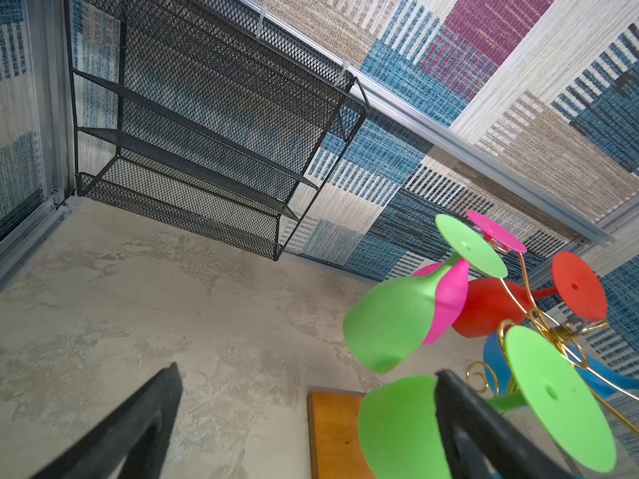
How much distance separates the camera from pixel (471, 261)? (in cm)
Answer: 23.7
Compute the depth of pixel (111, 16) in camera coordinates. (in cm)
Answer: 36.1
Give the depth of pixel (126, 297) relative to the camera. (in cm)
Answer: 40.4
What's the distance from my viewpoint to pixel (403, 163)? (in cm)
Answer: 57.7
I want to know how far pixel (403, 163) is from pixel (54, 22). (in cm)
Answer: 60.5
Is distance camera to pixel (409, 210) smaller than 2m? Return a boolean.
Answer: True
